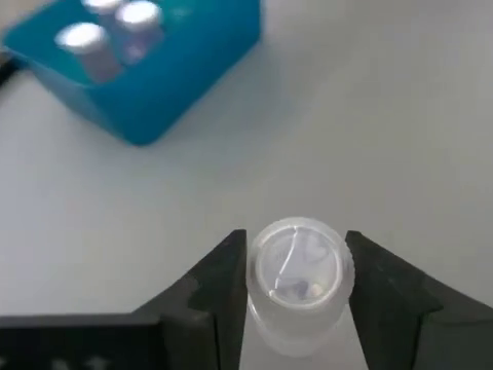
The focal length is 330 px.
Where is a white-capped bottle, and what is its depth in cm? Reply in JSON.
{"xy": [81, 39], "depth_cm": 23.5}
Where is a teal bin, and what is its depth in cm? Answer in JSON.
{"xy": [134, 104], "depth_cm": 23.0}
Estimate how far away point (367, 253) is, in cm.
8.7
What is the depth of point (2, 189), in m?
0.26
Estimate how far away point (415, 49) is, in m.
0.27
